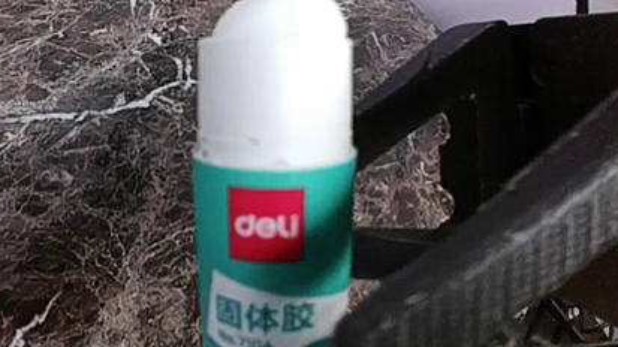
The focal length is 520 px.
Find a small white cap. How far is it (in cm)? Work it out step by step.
Location: (277, 54)
Edge pixels: (198, 75), (352, 75)
Size in pixels = 352 - 198 = 154 px
Real size: about 2.0 cm
Distance = focal length * real size / size in pixels = 520 * 2.0 / 154 = 6.8 cm
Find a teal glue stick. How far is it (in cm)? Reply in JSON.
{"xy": [273, 151], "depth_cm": 6.3}
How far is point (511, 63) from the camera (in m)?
0.114
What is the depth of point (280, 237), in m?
0.065
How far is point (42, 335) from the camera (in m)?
0.237
